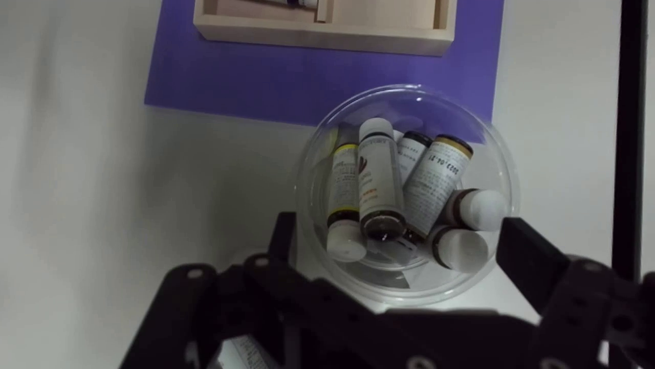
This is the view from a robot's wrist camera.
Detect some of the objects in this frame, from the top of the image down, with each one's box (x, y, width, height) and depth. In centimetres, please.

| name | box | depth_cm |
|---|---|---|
| purple sheet | [145, 0, 359, 125] | 28.8 |
| wooden tray | [193, 0, 263, 56] | 28.0 |
| clear plastic bowl | [296, 85, 223, 221] | 21.5 |
| small brown glass bottle | [358, 118, 48, 123] | 18.8 |
| small brown glass bottle | [404, 135, 69, 109] | 21.0 |
| small brown glass bottle | [326, 144, 40, 118] | 20.0 |

